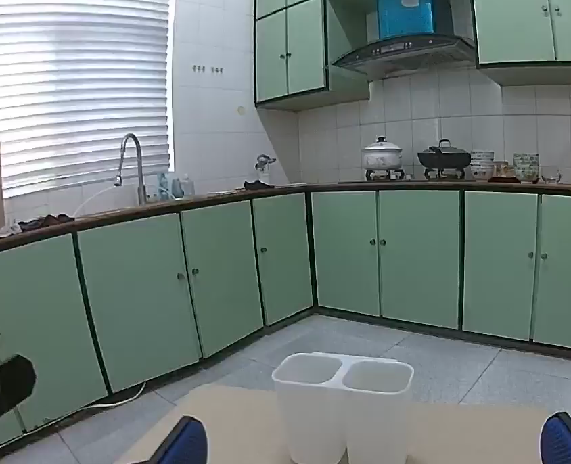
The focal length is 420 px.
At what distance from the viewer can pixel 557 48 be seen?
4.678 ft

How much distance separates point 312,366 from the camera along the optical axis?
47.2 cm

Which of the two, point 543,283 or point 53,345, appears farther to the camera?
point 543,283

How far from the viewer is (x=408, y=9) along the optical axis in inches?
81.67

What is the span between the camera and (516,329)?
165.5cm

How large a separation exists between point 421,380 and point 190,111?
1.989 metres

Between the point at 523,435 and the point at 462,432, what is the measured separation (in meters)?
0.082

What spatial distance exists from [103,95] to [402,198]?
1.702 metres

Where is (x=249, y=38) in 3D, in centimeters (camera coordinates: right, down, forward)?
(-30.7, -137.8, 273.4)

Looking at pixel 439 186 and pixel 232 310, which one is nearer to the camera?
pixel 439 186

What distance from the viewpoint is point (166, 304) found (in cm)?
174.9

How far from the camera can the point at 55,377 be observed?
4.584 feet

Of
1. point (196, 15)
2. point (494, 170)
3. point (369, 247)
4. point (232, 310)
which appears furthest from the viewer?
point (196, 15)

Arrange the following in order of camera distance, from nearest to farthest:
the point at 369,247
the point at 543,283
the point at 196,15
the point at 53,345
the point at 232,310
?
the point at 53,345 < the point at 543,283 < the point at 232,310 < the point at 369,247 < the point at 196,15

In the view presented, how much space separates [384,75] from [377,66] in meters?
0.206

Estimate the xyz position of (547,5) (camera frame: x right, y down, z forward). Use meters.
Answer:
(1.092, -1.103, 1.414)

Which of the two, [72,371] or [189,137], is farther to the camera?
[189,137]

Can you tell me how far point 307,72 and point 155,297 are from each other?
1598mm

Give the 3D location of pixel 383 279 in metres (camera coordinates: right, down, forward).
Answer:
(0.519, 0.248, 2.161)

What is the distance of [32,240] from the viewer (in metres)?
1.356

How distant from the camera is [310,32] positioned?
7.817 ft

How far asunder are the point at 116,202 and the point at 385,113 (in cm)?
173.2

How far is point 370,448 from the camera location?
392 millimetres
